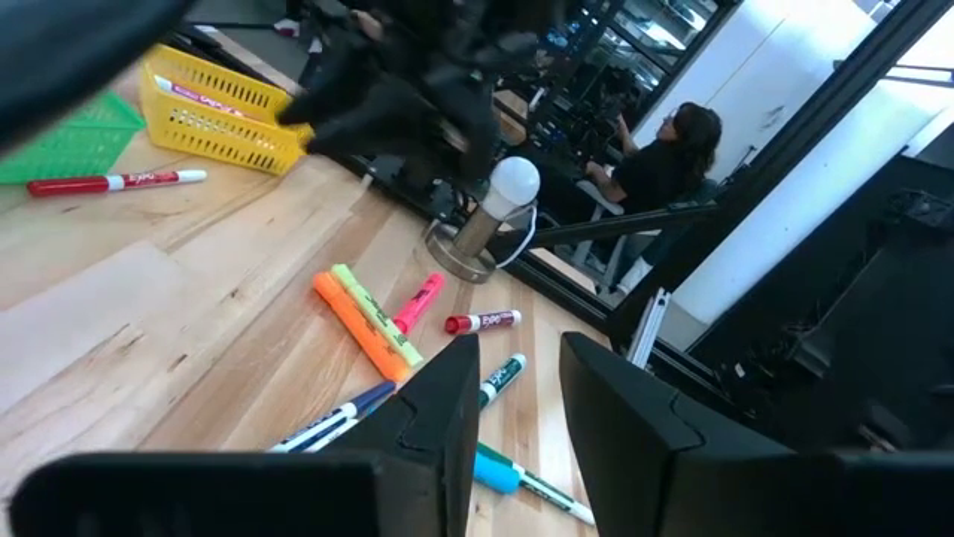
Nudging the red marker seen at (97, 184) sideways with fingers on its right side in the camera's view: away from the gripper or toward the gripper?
Away from the gripper.
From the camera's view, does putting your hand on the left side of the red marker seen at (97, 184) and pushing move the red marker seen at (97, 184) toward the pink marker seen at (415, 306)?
Yes.
